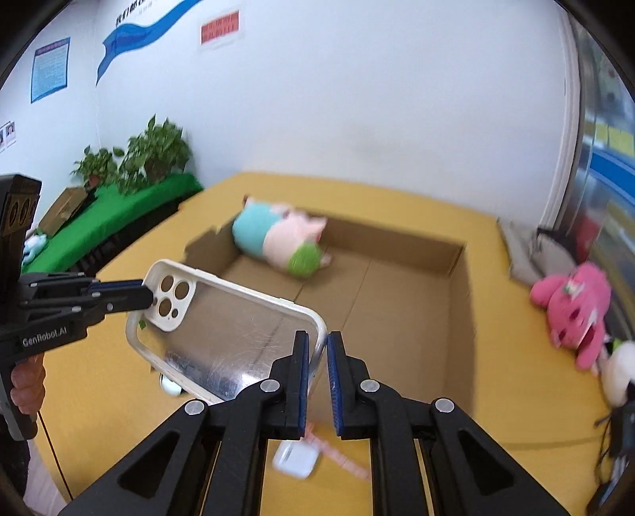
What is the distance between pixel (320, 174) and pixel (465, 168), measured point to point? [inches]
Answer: approx. 22 inches
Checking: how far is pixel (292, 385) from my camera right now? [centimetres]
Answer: approx. 8 centimetres
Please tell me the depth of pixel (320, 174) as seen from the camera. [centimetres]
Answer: approx. 92 centimetres
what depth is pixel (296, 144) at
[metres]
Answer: approx. 0.87 metres
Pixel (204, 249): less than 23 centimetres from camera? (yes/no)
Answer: no
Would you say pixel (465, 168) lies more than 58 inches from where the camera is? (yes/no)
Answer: no
